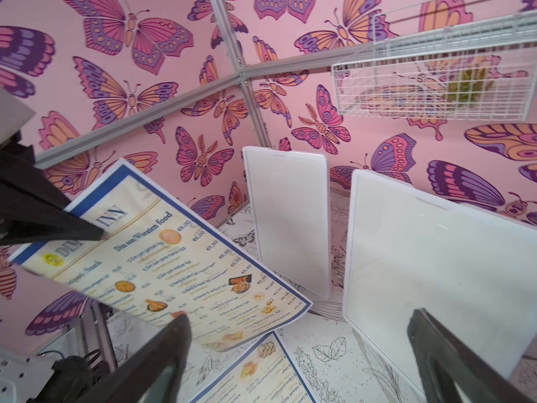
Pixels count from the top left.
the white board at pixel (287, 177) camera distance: 461mm.
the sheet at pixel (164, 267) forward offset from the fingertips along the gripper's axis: 121mm.
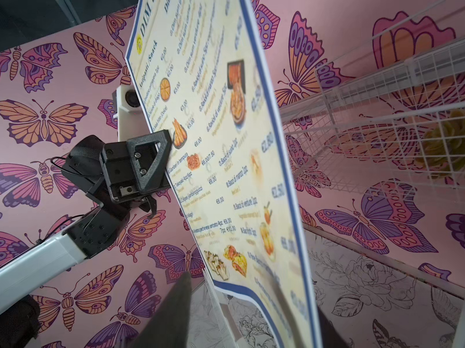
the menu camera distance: 130mm.
